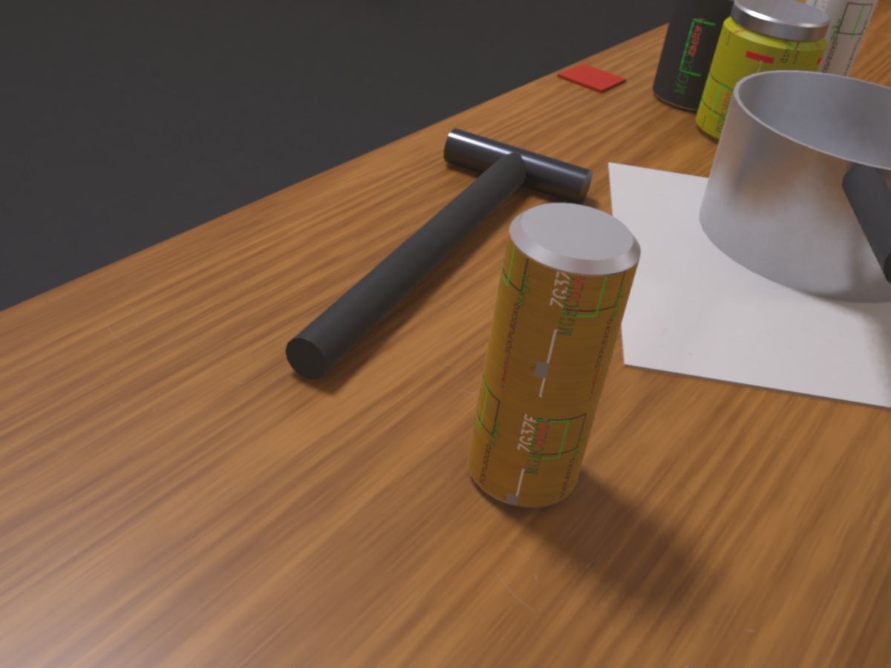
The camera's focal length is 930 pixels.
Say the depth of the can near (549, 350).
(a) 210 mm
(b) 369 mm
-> (b)
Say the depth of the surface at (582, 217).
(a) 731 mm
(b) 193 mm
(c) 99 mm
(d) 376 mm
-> (d)
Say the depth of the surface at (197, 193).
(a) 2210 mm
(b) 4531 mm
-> (a)
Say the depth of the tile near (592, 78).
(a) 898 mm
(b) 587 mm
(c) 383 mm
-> (a)
